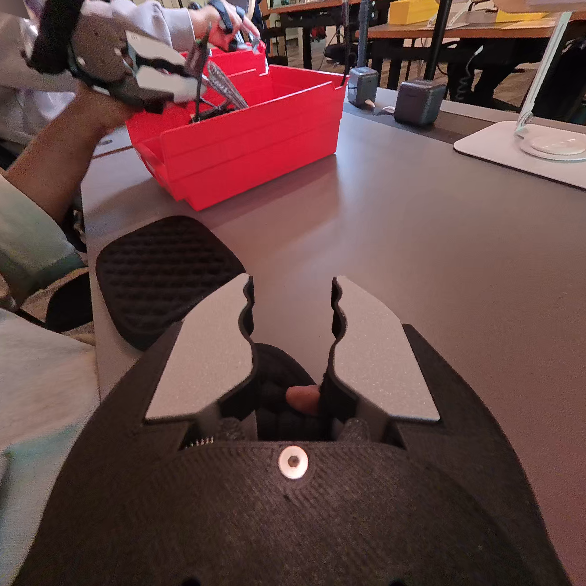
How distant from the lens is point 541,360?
0.176 metres

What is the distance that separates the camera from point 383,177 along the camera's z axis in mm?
364

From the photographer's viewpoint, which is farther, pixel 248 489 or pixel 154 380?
pixel 154 380

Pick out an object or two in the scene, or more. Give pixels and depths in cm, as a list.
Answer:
- bin [241, 152]: 32.5 cm
- grey table [412, 253]: 25.7 cm

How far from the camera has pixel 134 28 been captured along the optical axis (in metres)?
0.300

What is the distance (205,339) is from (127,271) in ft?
0.726

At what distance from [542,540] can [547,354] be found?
0.639 feet

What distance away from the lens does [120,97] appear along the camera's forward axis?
293mm

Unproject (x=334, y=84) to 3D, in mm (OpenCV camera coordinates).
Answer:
(62, -313, 369)

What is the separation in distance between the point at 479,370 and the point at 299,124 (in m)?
0.364

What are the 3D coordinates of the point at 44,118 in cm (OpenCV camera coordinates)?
(-59.5, -41.8, 58.8)

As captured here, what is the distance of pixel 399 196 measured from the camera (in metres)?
0.328

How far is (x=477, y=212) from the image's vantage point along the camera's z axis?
29.0 centimetres

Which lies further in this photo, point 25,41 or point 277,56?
point 277,56

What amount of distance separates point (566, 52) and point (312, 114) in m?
2.013

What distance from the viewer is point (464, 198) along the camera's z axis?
310 millimetres

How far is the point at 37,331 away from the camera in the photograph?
0.223 meters

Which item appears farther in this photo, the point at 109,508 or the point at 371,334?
the point at 371,334
